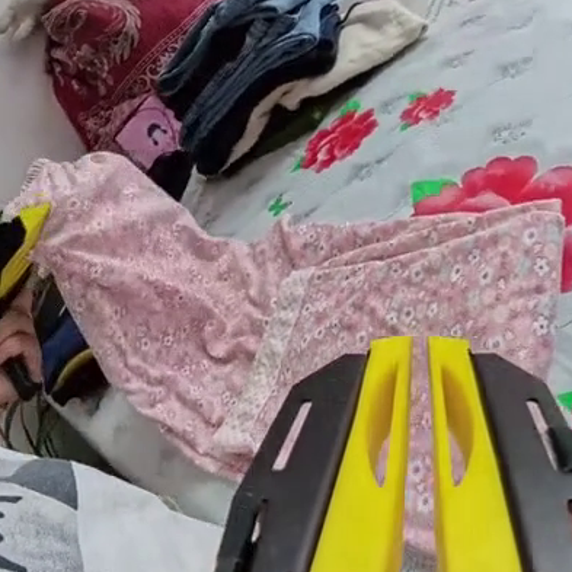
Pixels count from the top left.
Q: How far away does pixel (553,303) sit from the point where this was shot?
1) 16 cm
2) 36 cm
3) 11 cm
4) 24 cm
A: 4
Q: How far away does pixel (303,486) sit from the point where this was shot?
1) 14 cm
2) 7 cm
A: 2
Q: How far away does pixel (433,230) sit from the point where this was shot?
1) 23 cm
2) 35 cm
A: 2
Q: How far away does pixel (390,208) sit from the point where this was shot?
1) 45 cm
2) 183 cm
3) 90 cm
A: 1
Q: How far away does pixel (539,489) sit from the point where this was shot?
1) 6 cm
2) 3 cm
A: 1
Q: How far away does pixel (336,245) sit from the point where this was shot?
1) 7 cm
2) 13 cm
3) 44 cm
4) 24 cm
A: 3
